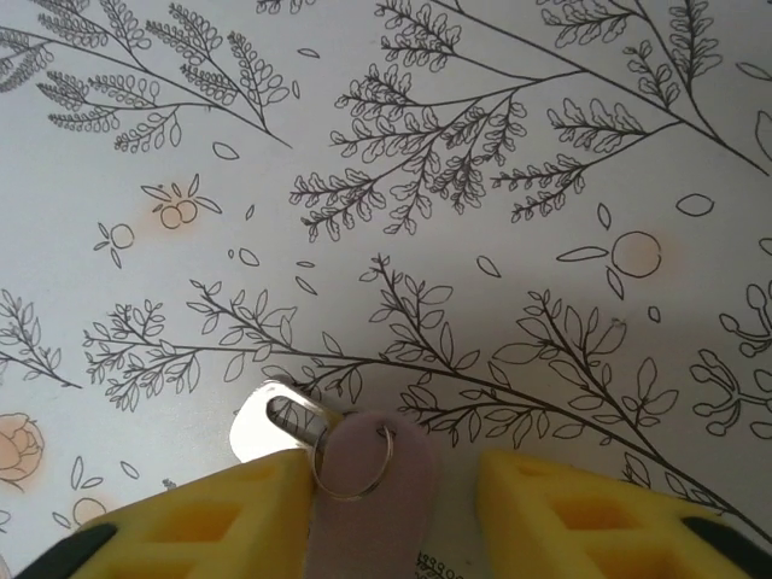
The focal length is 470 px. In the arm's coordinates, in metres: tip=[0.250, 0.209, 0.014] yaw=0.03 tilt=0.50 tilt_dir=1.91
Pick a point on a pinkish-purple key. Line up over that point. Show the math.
Pinkish-purple key: at (368, 537)
Where the gripper would land: (396, 465)
Error right in the image ≈ -0.006 m
Error up in the image ≈ -0.016 m
Image right, in the arm's axes = (cos(yaw), sin(yaw)) = (cos(0.03), sin(0.03)) = (1.000, 0.030)
Image up, in the arm's axes = (-sin(yaw), cos(yaw)) = (-0.030, 1.000)
Move = error right * image right + error up * image up = -0.006 * (1.000, 0.030) + (-0.016) * (-0.030, 1.000) = (-0.006, -0.016) m
Goal = tip + move = (0.250, 0.209) + (-0.006, -0.016) = (0.244, 0.193) m
Distance to move = sqrt((-0.006)^2 + (-0.016)^2) = 0.017 m
Lined up before the move (within 0.02 m)? 0.017 < 0.02, so yes
